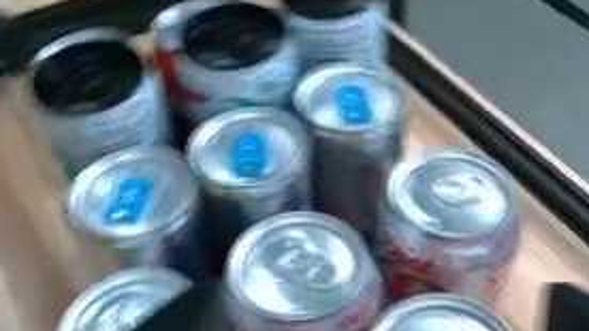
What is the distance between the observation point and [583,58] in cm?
205.8

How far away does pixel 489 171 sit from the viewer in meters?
0.306

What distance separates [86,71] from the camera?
1.060 feet

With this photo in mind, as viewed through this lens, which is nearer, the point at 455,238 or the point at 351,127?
the point at 455,238

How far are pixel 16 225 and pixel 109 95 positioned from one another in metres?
0.268

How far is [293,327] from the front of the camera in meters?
0.258

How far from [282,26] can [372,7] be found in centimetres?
4.7

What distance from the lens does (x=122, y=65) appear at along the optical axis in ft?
1.062

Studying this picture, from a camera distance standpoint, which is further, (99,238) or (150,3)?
(150,3)

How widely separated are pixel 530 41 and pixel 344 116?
1.994 m

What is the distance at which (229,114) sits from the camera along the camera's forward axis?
325 millimetres

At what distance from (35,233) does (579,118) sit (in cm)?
166.6

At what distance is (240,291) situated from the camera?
0.880 ft

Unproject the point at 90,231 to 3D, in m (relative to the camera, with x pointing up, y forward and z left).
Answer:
(-0.027, 0.283, 0.082)

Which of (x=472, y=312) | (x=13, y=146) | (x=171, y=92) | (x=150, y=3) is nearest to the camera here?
(x=472, y=312)

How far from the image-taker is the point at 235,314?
0.270m

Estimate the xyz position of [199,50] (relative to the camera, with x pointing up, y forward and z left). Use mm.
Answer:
(55, 334, 44)
